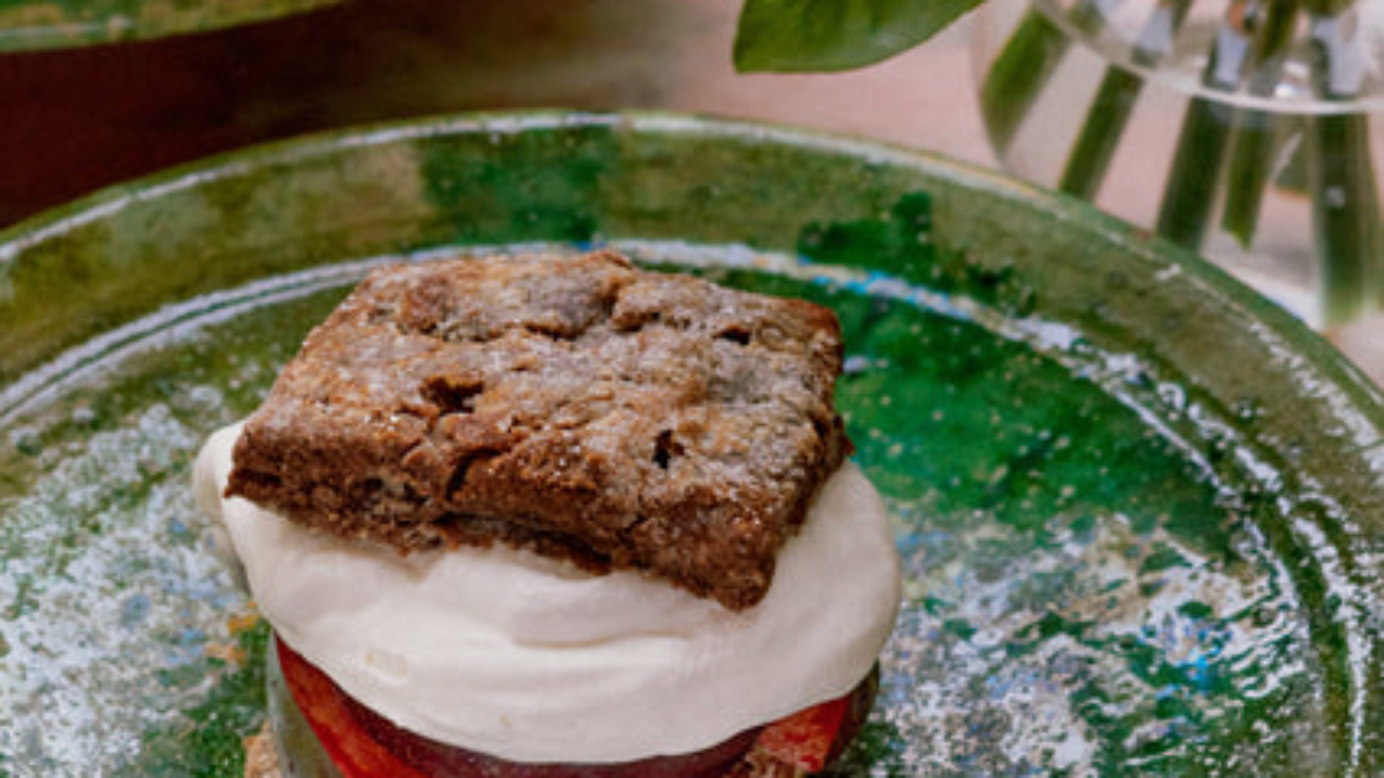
- Check whether the distance from the camera to the whole grain shortcake exceeds 20 centimetres. (yes/no)
- yes
- Pick the nearer of the brown sugar crust near (555,415) and the surface at (519,73).
- the brown sugar crust near (555,415)
- Depth reading at the whipped cream layer, in centimeters? Say it as you would aloud.
- forty centimetres
- From where this photo was taken, how far away is the surface at (376,353), in centimeters? Say it as you would aloud.
- forty-two centimetres
- i need the depth for the surface at (558,636)
Use centimeters. Say it as you would aloud.
- forty centimetres
- Work out how far the surface at (314,629) is from the camera's viewpoint. Use centimeters. Say it as you would aloud.
- forty-one centimetres
